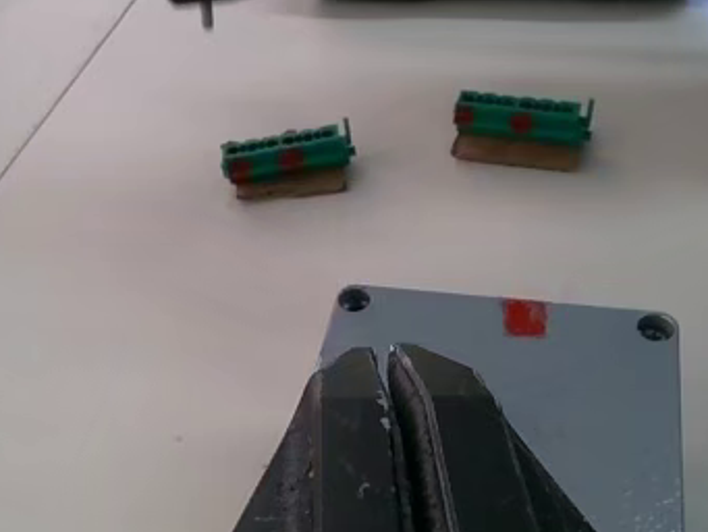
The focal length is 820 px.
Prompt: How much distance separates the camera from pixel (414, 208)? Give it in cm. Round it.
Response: about 29 cm

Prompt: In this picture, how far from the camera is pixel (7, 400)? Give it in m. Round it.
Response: about 0.26 m

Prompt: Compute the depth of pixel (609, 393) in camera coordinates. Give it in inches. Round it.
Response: about 7 in

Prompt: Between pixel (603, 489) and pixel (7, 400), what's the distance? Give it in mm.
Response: about 190 mm

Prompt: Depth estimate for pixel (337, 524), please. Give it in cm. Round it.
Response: about 6 cm

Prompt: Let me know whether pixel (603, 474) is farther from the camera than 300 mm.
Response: nope

